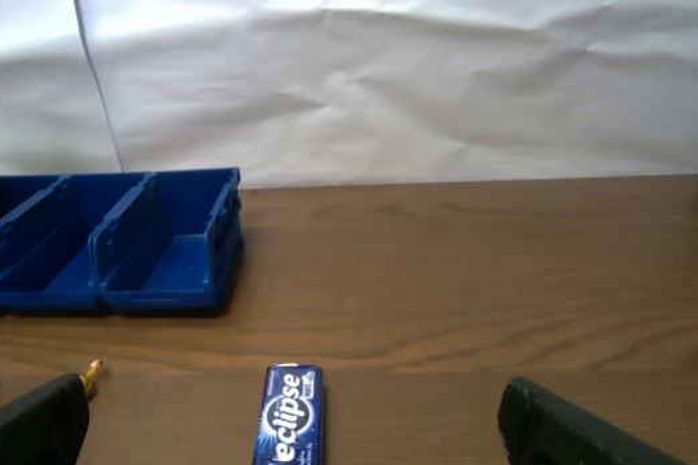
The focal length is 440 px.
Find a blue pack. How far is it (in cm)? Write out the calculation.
Position in the image: (289, 443)
Endpoints: (259, 420), (323, 422)
Apparent span = √((323 − 259)² + (422 − 420)²) = 64 px
Real span ≈ 3.8 cm
Depth = focal length × real span / apparent span = 440 × 3.8 / 64 = 26.1 cm
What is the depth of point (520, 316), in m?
0.36
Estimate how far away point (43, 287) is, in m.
0.43
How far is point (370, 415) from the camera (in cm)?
28.8
